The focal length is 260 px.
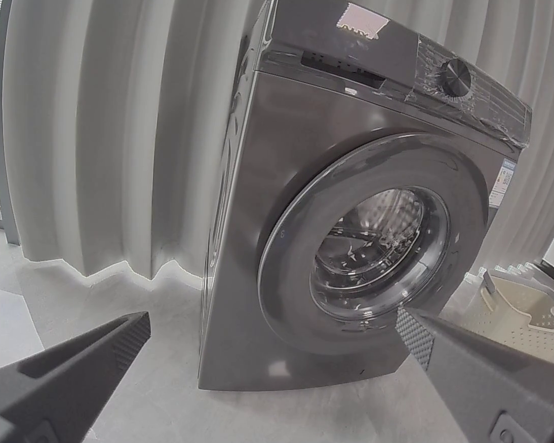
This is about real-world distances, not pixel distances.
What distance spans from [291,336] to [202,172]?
1.683 ft

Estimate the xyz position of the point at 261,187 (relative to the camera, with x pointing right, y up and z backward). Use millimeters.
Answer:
(-22, 46, -357)

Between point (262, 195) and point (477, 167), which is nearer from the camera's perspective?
point (262, 195)

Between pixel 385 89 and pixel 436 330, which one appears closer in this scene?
pixel 436 330

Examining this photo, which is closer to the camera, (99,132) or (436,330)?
(436,330)

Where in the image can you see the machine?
[350,199]

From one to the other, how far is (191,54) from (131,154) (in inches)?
12.81

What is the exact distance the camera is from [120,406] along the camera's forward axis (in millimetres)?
496

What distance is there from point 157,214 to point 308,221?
57.7 centimetres

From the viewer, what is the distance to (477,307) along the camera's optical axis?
2.492ft

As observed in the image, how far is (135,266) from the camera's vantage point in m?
0.86

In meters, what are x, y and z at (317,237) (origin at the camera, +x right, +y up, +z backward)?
(0.059, -0.024, -0.385)

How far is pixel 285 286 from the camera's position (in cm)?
40.5

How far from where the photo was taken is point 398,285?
0.57 m

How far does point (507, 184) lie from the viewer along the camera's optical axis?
466mm

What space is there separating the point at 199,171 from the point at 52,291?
2.073 ft

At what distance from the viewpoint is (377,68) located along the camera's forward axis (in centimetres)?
29.2

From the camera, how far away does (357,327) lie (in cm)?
56.3
